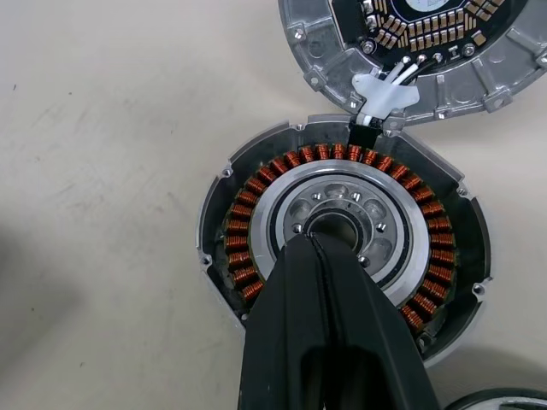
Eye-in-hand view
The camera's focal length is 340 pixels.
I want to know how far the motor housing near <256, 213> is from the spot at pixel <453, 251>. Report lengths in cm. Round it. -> 7 centimetres
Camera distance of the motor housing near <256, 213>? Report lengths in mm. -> 121 millimetres
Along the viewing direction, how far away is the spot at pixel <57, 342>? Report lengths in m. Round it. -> 0.13 metres
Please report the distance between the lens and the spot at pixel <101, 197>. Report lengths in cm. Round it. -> 16 centimetres
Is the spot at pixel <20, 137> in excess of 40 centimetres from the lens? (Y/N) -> N
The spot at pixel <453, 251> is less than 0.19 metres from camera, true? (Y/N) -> Y
